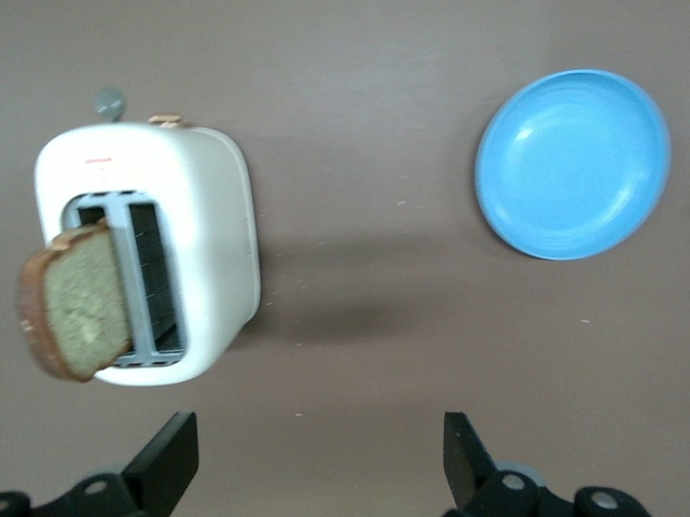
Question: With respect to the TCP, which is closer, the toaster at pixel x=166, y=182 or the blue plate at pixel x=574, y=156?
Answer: the toaster

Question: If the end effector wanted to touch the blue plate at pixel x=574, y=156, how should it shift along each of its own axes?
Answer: right by 25.6 cm, then up by 15.2 cm, then forward by 30.3 cm

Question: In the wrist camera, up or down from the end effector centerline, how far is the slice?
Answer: up by 1.5 cm

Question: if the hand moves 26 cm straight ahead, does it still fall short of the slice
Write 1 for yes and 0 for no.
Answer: 0

